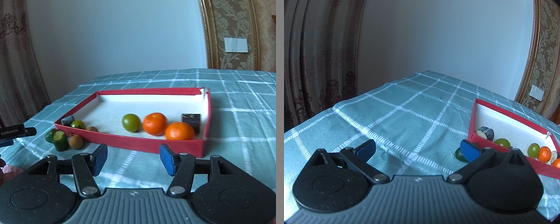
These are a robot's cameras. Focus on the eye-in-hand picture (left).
<question>Where along the depth axis is the green fruit near <131, 123>, counting from the camera?
A. 6.6 inches
B. 17.3 inches
C. 10.7 inches
D. 28.0 inches</question>
<answer>C. 10.7 inches</answer>
<question>Where along the depth axis is the red box near <141, 143>, counting from the camera?
A. 5.2 inches
B. 8.7 inches</question>
<answer>B. 8.7 inches</answer>
<question>Where along the depth axis is the green tomato near <78, 124>, counting from the camera?
A. 19.6 inches
B. 11.4 inches</question>
<answer>B. 11.4 inches</answer>
<question>Where along the depth axis is the point at <41, 34>, counting from the camera?
A. 33.7 inches
B. 316.4 inches
C. 71.1 inches
D. 150.0 inches</question>
<answer>A. 33.7 inches</answer>
<question>Where along the depth axis is the brown kiwi near <75, 141>, counting from the camera?
A. 10.2 inches
B. 21.5 inches</question>
<answer>A. 10.2 inches</answer>
